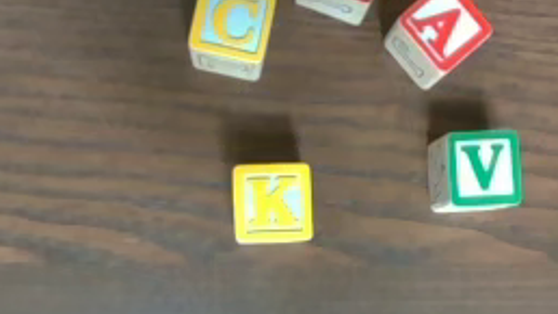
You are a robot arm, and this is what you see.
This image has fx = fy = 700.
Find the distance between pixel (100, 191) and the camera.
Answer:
0.301 meters
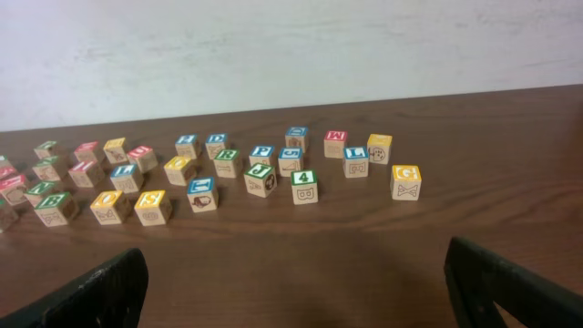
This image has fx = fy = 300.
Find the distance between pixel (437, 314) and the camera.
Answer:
0.237 meters
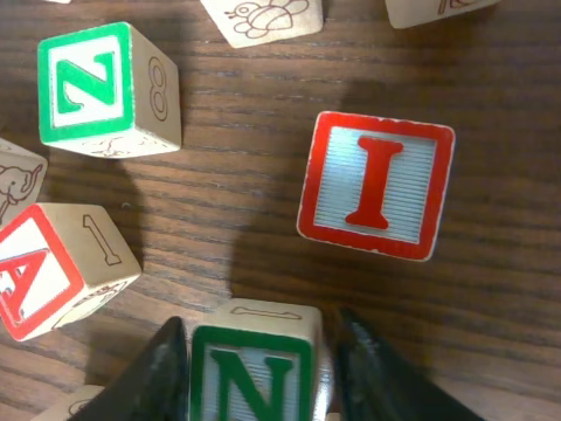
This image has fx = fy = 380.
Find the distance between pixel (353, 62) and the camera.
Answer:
0.116 meters
